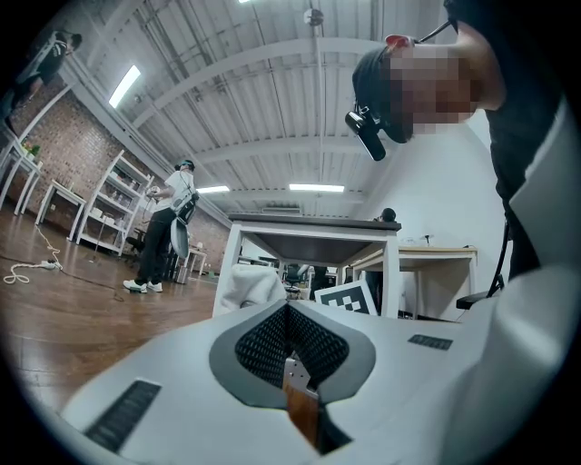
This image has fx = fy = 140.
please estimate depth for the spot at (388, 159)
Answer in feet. about 7.1 feet
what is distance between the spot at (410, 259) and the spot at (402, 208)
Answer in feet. about 5.8 feet
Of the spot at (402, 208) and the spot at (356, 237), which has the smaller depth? the spot at (356, 237)
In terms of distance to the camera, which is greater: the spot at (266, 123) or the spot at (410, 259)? the spot at (266, 123)
